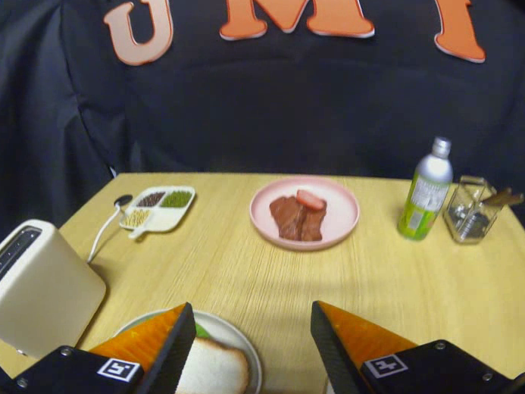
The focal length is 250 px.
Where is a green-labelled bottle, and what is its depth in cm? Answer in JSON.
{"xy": [426, 190], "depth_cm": 30.3}
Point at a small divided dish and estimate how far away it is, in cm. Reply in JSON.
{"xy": [159, 207], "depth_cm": 52.5}
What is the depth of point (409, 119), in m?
0.464
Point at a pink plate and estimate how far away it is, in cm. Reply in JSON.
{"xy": [340, 217], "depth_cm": 44.4}
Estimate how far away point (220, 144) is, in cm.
70.9
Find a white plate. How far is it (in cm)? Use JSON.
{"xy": [246, 349], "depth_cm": 23.7}
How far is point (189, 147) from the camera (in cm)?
76.3
